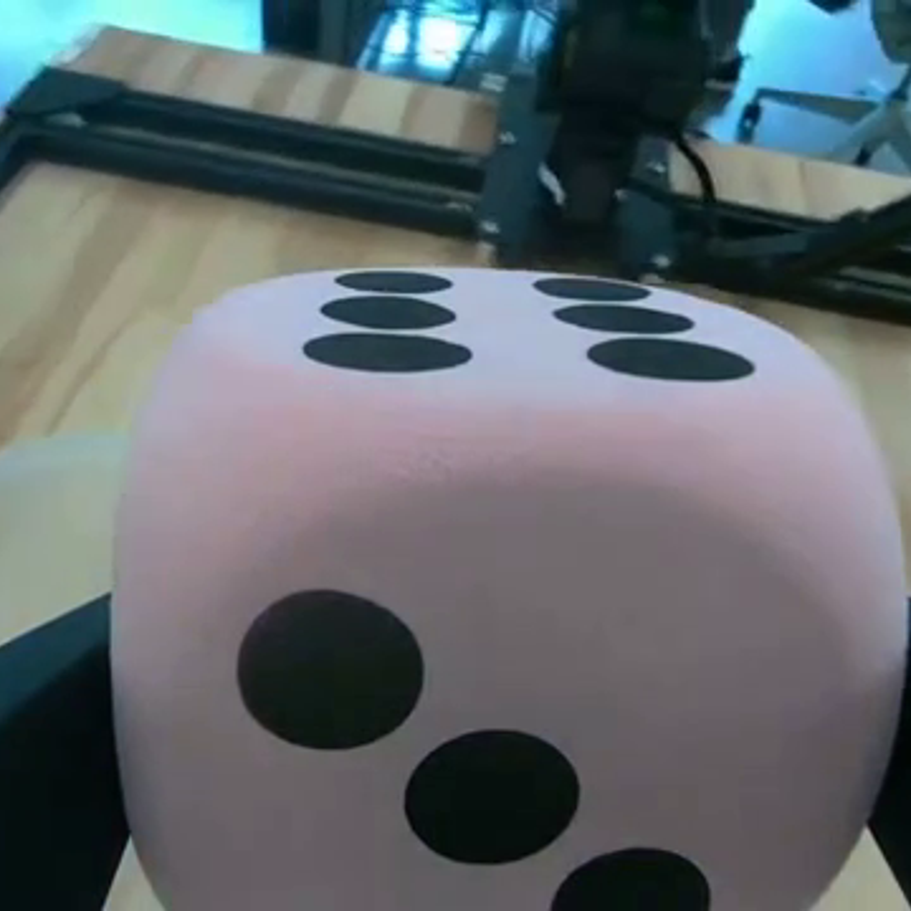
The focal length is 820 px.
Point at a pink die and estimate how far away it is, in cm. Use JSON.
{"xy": [507, 608], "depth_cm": 6.9}
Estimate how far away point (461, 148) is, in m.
0.59
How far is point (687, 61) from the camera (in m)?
0.42
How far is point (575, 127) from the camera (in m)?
0.48
